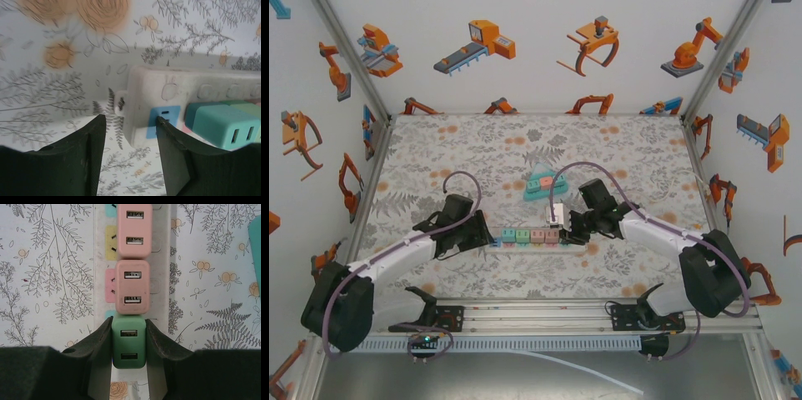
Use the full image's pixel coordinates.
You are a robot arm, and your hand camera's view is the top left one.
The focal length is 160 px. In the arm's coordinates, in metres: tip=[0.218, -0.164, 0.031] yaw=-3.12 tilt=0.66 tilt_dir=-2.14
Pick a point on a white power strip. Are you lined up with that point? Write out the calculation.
White power strip: pixel (179, 80)
Where the gripper would land if it went straight down: (130, 118)
Gap right in the picture ~ 0.040 m
Gap up in the picture ~ 0.036 m
Picture right, in the arm's axes = (cos(yaw), sin(yaw)) = (cos(-3.12), sin(-3.12)) = (-1.000, -0.022)
Picture up, in the arm's axes = (-sin(yaw), cos(yaw)) = (0.022, -1.000)
Move = gap right * picture right + gap up * picture up = 0.040 * (-1.000, -0.022) + 0.036 * (0.022, -1.000) = (-0.039, -0.037) m
New position = tip + move = (0.218, -0.164) + (-0.039, -0.037) = (0.179, -0.201) m
Length of the move = sqrt((-0.039)**2 + (-0.037)**2) = 0.054 m
Lined up (within 0.02 m)? 0.054 >= 0.02, so no
